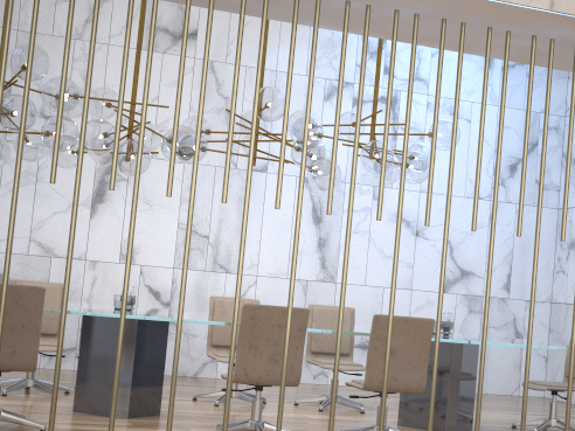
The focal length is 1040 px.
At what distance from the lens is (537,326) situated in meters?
13.4

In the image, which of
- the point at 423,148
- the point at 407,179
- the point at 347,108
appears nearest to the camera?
the point at 407,179

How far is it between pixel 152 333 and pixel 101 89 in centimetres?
222

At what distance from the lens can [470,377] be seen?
362 inches

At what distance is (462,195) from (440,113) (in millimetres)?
1089

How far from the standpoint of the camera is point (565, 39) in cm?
516

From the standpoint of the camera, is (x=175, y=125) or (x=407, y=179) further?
(x=407, y=179)

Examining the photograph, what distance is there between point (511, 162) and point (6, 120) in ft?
24.8

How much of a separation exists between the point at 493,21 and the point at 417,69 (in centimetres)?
824

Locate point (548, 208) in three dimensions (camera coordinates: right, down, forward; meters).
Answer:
(3.47, -0.09, 13.54)

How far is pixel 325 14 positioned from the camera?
519 cm

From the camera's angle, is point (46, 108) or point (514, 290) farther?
point (514, 290)

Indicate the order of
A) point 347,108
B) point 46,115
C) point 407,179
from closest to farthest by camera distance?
1. point 407,179
2. point 46,115
3. point 347,108

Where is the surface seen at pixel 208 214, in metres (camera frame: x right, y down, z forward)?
(-0.92, -0.01, 12.38)

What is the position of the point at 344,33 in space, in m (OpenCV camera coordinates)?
(0.26, -0.83, 4.72)

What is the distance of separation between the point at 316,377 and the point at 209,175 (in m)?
2.77

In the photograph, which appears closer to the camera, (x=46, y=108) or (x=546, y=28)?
(x=546, y=28)

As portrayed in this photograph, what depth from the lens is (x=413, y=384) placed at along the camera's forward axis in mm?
7787

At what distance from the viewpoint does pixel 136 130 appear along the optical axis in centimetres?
842

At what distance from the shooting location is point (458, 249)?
13.2 meters

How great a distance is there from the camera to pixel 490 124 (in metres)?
13.4

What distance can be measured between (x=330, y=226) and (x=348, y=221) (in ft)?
26.5

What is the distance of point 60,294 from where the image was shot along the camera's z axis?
9782 millimetres
